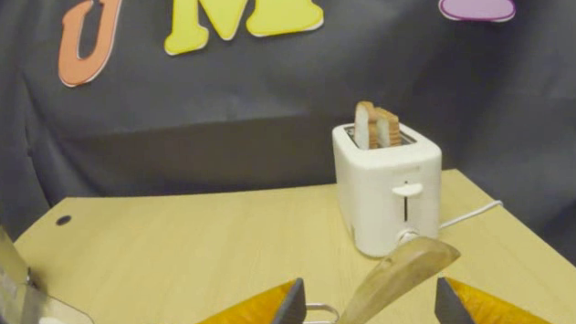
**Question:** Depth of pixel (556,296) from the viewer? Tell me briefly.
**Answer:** That's 21.0cm.

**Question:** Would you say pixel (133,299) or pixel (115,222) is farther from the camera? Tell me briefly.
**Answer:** Pixel (115,222), I'd say.

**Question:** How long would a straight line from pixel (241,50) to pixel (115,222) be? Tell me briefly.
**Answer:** 49.5cm

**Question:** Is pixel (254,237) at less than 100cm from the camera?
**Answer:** yes

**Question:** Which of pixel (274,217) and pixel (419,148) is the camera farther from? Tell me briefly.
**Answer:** I think pixel (274,217).

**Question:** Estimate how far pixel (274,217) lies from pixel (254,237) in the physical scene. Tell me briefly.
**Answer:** Straight line: 6.8cm.

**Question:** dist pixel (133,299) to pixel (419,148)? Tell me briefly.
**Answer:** About 45.9cm apart.

